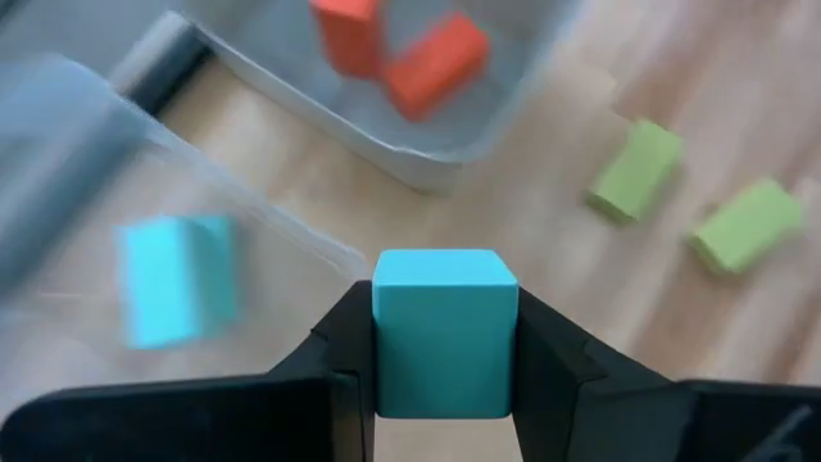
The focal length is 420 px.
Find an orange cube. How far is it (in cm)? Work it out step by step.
Position in the image: (443, 59)
Edges: (416, 42), (456, 89)
Size in pixels = √((456 − 416)² + (89 − 42)²) = 62 px
True size ≈ 3.5 cm
Distance = focal length × true size ÷ size in pixels = 420 × 3.5 ÷ 62 = 23.7 cm
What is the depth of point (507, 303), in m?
0.09
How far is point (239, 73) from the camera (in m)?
0.26
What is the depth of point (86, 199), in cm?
24.6
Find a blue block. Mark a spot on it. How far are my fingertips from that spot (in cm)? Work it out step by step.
Where the fingertips would meet: pixel (451, 307), depth ≈ 11.0 cm
Blue block: pixel (445, 290), depth ≈ 8.4 cm
Ahead = object depth − fingertip depth = 8.4 − 11.0 = -2.6 cm
Right of the fingertips ≈ -0.4 cm
Down from the fingertips ≈ -0.8 cm
Distance = √(ahead² + right² + down²) = √((-2.6)² + (-0.4)² + (-0.8)²) = 2.7 cm
